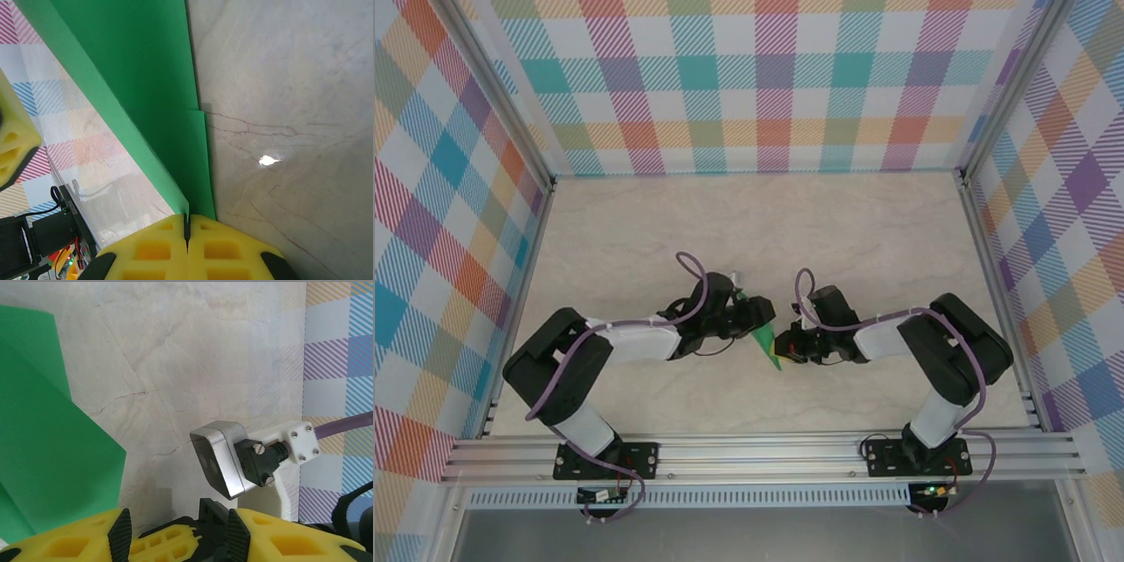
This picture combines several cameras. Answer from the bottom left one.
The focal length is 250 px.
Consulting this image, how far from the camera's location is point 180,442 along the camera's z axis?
20.2 cm

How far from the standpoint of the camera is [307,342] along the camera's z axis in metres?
0.614

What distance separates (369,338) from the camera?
0.545 metres

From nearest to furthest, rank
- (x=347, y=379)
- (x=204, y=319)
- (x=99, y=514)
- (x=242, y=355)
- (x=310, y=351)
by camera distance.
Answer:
1. (x=99, y=514)
2. (x=204, y=319)
3. (x=242, y=355)
4. (x=347, y=379)
5. (x=310, y=351)

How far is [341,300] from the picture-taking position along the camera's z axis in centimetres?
57.2

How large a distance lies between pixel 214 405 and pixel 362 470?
0.494 m

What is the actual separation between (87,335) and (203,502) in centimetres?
14.0

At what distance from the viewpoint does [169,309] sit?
0.186 meters

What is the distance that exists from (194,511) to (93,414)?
13.5 cm

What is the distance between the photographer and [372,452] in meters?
0.547

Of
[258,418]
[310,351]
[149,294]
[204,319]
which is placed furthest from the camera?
[310,351]

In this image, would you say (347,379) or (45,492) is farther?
(347,379)

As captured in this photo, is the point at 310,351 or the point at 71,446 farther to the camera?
the point at 310,351

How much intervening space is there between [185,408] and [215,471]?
0.247ft

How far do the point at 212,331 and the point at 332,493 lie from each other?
0.543 meters

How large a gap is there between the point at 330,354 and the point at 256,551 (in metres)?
0.640

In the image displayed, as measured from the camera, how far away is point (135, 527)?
16.5 cm

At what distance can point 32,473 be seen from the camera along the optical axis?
0.358 ft

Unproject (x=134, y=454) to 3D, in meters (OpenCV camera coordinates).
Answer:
(-0.034, 0.021, 0.163)

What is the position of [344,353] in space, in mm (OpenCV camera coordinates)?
(355, -153, 571)

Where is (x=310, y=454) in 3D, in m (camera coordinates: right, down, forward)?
(0.065, 0.017, 0.133)

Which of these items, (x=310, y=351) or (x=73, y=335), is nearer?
(x=73, y=335)

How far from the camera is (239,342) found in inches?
11.23
